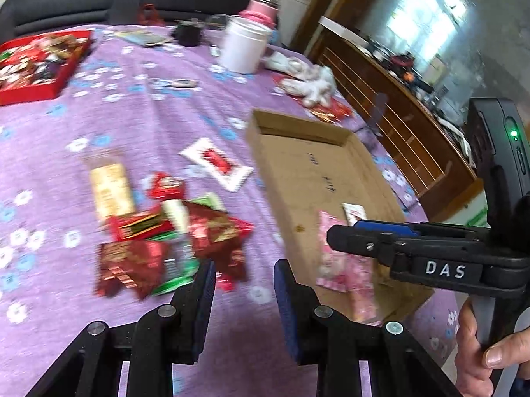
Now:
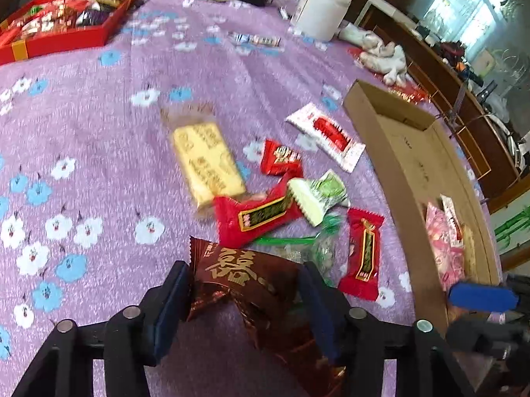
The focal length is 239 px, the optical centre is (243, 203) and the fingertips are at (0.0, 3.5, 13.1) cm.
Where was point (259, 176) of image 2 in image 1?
[149, 200]
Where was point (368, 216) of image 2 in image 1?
[238, 226]
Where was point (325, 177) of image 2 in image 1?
[201, 197]
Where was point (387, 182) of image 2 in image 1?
[271, 198]
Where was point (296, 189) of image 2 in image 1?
[168, 207]
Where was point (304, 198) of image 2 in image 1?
[176, 214]
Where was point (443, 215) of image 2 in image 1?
[340, 222]
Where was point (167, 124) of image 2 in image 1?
[89, 165]
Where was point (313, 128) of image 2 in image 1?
[201, 158]
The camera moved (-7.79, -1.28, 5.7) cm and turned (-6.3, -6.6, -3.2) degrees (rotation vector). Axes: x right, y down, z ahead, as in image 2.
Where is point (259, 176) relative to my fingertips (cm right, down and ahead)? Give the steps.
Match in image 1: (149, 200)
Lens distortion: too large to triangulate
Estimated depth ≈ 17.6 cm
Right of the camera = (x - centre x) * depth / focal length = (259 - 243) * 17.6 / 239 = 1.2 cm
Down from the camera = (y - centre y) * depth / focal length = (176 - 203) * 17.6 / 239 = -2.0 cm
Offset = (right, down, depth) - fingertips = (1.2, -2.0, 17.6) - (0.0, 3.5, 13.1) = (1.2, -5.5, 4.5) cm
If I closed now, would that point be between the fingertips? no
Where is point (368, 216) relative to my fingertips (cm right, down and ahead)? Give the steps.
Match in image 1: (238, 226)
Lens distortion: too large to triangulate
Estimated depth ≈ 17.1 cm
Right of the camera ≈ 9.9 cm
Down from the camera ≈ 1.1 cm
Offset = (right, down, depth) - fingertips = (9.9, 1.1, 17.1) - (0.0, 3.5, 13.1) = (9.9, -2.4, 4.0) cm
If I closed now, would that point be between the fingertips? no
